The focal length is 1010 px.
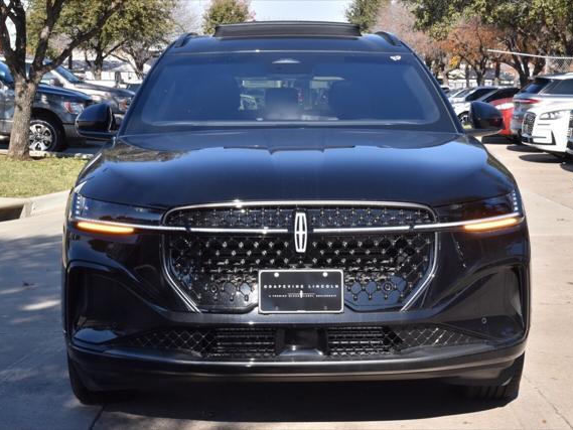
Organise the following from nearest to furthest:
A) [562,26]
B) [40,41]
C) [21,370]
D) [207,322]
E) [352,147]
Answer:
[207,322]
[352,147]
[21,370]
[40,41]
[562,26]

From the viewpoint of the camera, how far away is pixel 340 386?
510 centimetres

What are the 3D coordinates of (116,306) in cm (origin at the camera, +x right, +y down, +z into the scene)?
(-68, 37, 404)

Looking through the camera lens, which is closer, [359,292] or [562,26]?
[359,292]

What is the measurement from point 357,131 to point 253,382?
1.57 meters

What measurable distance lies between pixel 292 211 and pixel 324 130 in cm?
121

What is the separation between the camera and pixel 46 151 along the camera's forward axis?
1941cm

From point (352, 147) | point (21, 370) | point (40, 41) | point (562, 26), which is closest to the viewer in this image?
point (352, 147)

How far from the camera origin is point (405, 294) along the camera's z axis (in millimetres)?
3964

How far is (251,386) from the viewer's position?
199 inches

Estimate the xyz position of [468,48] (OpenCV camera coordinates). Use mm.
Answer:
(11065, -10087, 61265)

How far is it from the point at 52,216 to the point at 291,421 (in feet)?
27.3

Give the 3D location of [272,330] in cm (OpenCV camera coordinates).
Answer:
(-6, 46, 397)

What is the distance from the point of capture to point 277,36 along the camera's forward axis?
19.8 feet

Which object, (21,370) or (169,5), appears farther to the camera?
(169,5)

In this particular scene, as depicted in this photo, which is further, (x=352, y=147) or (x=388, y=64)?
(x=388, y=64)

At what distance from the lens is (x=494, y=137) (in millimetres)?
28397

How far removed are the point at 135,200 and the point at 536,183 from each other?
13098mm

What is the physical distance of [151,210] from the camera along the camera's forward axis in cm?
401

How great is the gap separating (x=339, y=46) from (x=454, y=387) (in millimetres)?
2092

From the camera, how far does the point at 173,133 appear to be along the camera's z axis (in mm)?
5126

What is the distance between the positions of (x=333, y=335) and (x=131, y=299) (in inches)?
32.1

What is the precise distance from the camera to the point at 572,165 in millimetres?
19601
